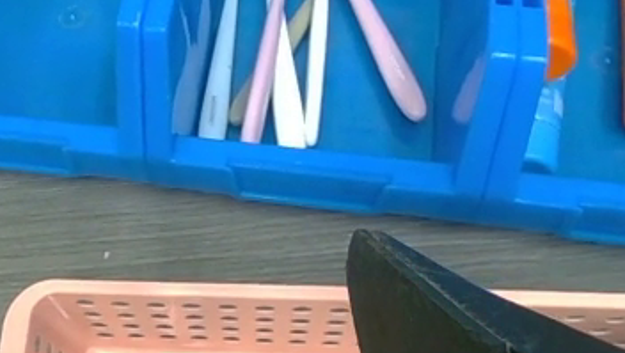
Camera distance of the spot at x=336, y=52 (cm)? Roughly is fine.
45 cm.
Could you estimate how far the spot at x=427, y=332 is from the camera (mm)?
113 mm.
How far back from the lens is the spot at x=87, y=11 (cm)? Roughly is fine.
45 cm.
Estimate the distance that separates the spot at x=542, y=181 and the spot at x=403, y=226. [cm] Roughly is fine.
7 cm.
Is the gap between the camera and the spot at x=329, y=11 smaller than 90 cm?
Yes.
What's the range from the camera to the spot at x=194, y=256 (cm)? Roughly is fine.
40 cm.
